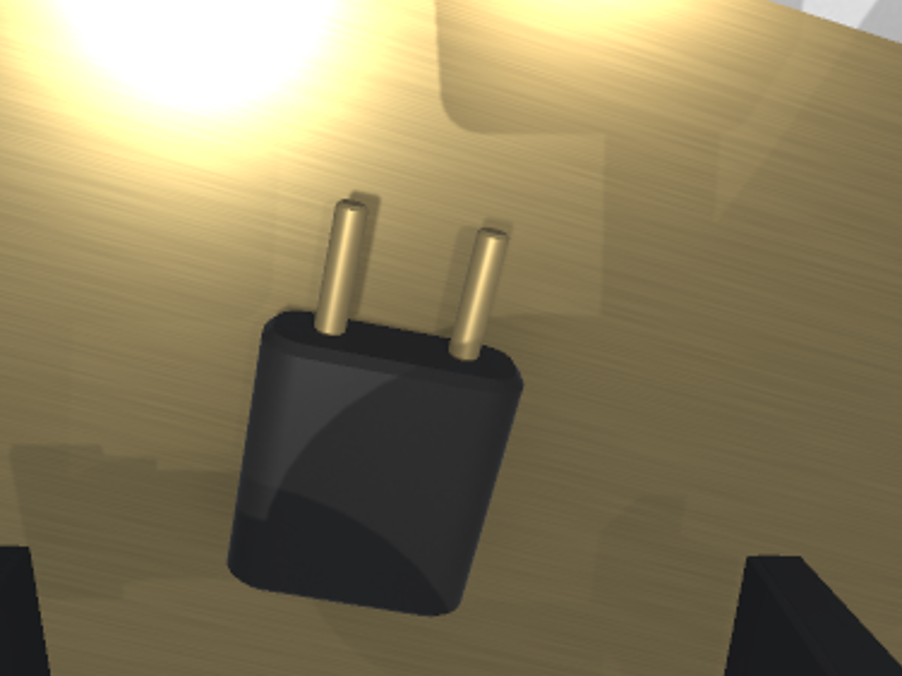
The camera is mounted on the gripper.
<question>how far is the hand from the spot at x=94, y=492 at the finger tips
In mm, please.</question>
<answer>55 mm</answer>
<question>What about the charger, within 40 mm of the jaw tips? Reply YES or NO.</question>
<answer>YES</answer>
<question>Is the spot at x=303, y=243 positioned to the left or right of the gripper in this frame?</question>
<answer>left</answer>
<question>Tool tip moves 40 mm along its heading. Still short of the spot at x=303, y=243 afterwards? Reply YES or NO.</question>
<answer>NO</answer>
